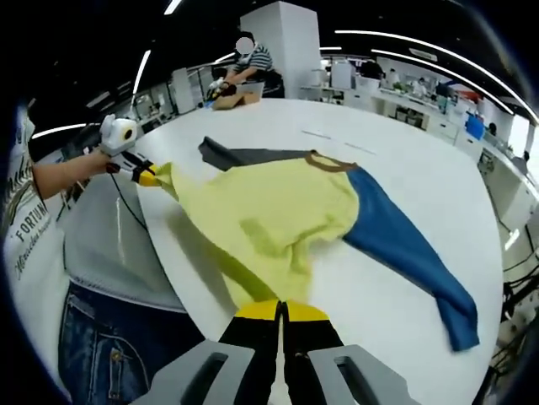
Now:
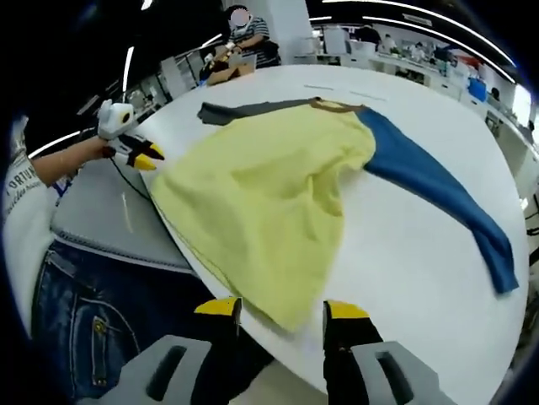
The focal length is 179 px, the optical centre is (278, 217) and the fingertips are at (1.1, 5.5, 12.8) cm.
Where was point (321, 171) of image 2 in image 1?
[300, 239]
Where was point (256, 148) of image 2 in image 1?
[248, 206]
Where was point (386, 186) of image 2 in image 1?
[361, 258]
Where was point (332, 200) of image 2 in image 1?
[306, 268]
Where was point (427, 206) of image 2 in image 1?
[396, 278]
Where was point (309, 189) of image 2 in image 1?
[288, 257]
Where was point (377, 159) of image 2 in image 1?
[357, 230]
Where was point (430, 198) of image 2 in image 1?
[401, 270]
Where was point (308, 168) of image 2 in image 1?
[291, 234]
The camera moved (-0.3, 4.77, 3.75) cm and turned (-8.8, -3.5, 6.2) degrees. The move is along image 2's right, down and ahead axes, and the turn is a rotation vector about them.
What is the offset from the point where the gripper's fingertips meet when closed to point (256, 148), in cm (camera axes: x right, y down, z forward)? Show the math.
In image 1: (248, 206)
Lens distortion: too large to triangulate
Depth by eye ≈ 28.5 cm
Right of the camera ≈ -3.8 cm
Down from the camera ≈ -11.8 cm
From the fingertips = (right, down, depth) − fingertips = (-3.8, -11.8, 28.5) − (1.1, 5.5, 12.8) = (-4.9, -17.3, 15.7) cm
Between the fingers? no
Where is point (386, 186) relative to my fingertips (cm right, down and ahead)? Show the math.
In image 1: (361, 258)
Lens distortion: too large to triangulate
Depth by eye ≈ 19.2 cm
Right of the camera ≈ 13.5 cm
Down from the camera ≈ -3.8 cm
From the fingertips = (right, down, depth) − fingertips = (13.5, -3.8, 19.2) − (1.1, 5.5, 12.8) = (12.4, -9.3, 6.4) cm
Between the fingers? no
